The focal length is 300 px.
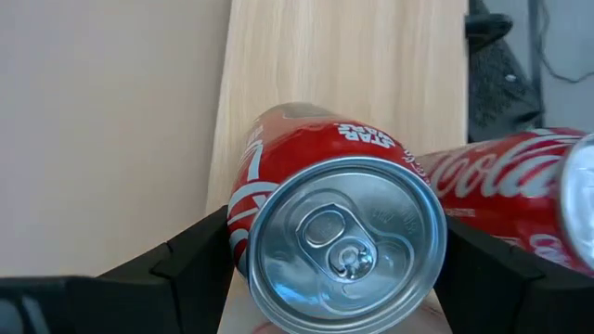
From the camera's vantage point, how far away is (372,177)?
76 mm

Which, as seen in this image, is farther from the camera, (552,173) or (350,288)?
(552,173)

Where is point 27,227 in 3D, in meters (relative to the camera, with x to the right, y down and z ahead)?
(-0.179, 0.039, 0.194)

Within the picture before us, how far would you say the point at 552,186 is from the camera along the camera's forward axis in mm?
111

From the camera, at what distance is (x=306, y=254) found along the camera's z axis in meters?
0.077

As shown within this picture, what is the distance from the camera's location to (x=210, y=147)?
0.233 meters

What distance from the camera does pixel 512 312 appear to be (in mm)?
62

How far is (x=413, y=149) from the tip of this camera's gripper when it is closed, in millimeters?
147

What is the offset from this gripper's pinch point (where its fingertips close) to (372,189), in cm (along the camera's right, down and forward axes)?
(0.8, -1.3, -3.2)

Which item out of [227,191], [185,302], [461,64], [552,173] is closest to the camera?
[185,302]

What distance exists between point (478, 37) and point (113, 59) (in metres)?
0.340

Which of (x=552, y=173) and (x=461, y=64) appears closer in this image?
(x=552, y=173)

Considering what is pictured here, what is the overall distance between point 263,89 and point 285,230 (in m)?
0.149

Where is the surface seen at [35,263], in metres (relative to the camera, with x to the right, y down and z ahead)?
(-0.172, 0.062, 0.192)

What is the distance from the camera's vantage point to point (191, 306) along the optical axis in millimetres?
68

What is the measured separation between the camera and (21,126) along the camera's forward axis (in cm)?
20.1

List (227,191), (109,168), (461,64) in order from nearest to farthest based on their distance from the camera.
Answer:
1. (227,191)
2. (109,168)
3. (461,64)

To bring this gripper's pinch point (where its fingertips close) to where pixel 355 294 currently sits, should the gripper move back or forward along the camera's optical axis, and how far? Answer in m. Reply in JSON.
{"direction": "back", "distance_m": 0.029}

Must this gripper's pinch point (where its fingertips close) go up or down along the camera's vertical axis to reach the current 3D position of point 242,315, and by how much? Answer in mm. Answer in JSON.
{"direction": "down", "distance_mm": 65}

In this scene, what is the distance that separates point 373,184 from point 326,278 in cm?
2.8

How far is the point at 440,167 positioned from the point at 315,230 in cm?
12.1

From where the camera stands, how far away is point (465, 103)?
9.97 inches

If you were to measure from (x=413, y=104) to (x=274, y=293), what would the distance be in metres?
0.203

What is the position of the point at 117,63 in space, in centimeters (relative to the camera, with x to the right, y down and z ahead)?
(-13.8, -7.9, 22.3)

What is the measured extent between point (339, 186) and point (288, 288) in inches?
1.17

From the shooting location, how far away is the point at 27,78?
206mm

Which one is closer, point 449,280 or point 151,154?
point 449,280
